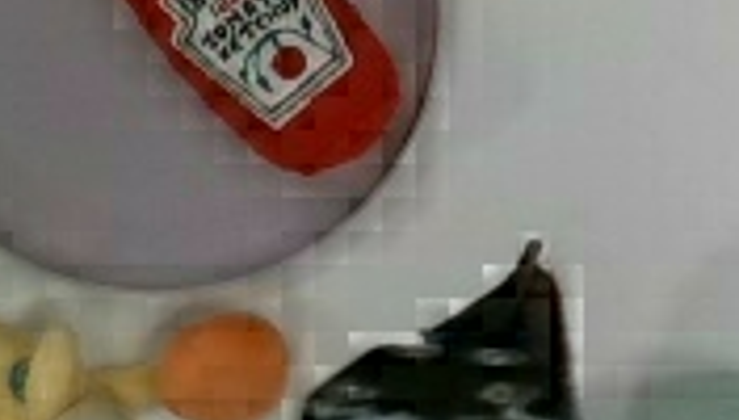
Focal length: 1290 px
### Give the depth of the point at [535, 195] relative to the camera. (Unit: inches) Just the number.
22.8

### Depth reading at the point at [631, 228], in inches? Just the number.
22.7

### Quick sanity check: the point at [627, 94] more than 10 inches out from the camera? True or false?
true

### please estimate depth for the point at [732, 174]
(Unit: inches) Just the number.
22.5

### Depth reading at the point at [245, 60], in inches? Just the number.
20.6

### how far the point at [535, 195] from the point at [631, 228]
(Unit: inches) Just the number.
1.8

